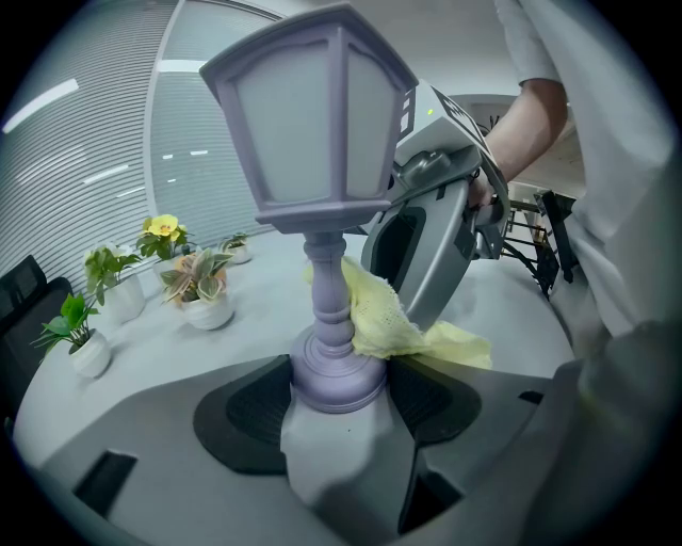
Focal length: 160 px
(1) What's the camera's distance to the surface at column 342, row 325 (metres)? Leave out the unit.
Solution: 0.084
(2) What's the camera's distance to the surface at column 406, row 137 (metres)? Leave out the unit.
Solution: 0.087
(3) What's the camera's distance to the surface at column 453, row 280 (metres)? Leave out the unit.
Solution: 0.079
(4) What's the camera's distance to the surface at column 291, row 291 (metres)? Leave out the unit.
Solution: 0.222
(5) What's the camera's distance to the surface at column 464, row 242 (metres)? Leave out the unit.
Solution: 0.077
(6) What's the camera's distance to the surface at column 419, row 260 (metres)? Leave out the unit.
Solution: 0.081
